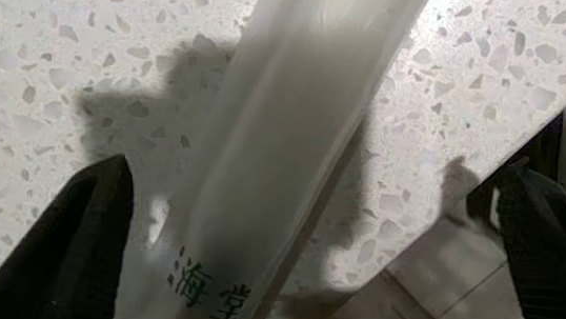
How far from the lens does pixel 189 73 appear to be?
0.529ft

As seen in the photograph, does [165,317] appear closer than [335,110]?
No

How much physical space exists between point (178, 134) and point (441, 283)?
1.067m

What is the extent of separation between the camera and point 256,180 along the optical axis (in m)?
0.146

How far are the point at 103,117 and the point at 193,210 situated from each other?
0.111 ft

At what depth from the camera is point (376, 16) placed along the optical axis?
0.464ft

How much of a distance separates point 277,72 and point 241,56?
0.034 feet

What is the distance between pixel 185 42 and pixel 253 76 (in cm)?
2.1

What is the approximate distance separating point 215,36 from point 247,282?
2.24 inches

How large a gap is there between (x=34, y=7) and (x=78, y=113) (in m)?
0.026

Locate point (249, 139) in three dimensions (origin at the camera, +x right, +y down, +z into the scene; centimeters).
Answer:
(-0.7, -0.4, 14.6)

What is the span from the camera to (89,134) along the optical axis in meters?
0.165

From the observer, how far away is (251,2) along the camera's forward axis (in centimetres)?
15.9

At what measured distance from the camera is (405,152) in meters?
0.163

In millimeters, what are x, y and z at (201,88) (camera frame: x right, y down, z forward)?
(-19, -16, 161)

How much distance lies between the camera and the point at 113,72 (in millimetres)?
162

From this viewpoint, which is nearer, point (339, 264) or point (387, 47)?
point (387, 47)

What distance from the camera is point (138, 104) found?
16.3 cm

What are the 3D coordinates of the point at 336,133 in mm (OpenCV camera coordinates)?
(11, -5, 144)

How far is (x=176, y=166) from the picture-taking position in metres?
0.165
